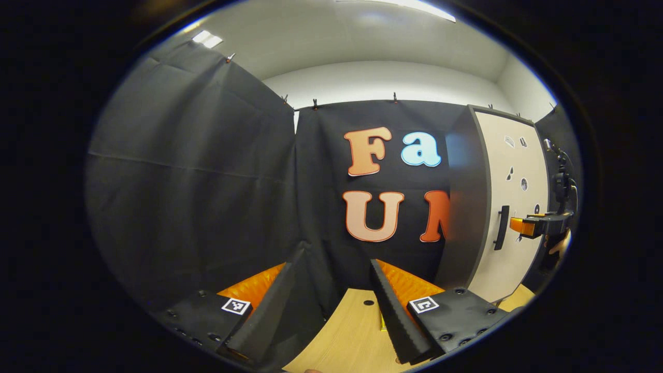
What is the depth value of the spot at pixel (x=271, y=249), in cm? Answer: 74.2 centimetres
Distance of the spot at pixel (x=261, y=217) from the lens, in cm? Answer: 71.9 centimetres
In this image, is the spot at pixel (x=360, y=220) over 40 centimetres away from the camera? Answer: yes
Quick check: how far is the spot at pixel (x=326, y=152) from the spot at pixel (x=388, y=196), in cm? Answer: 48.7 centimetres
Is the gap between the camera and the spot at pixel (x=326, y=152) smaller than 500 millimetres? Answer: no
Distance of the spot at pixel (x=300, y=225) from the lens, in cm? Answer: 97.7 centimetres
